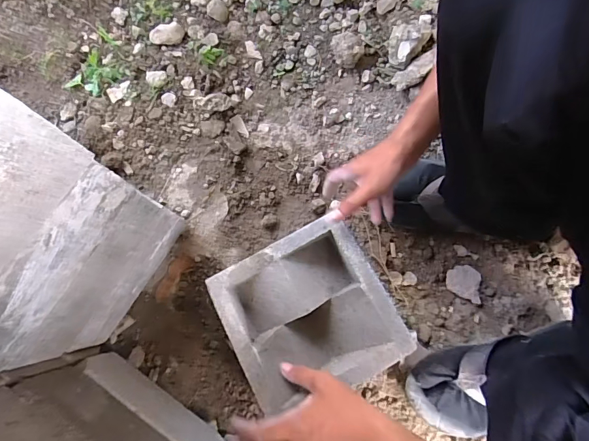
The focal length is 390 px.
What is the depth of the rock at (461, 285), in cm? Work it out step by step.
Edge pixels: (466, 264), (466, 300)
Physical span ≈ 5.5 cm
Span in pixels = 300 - 264 = 36 px
Distance = focal length * physical span / span in pixels = 390 * 5.5 / 36 = 59.6 cm
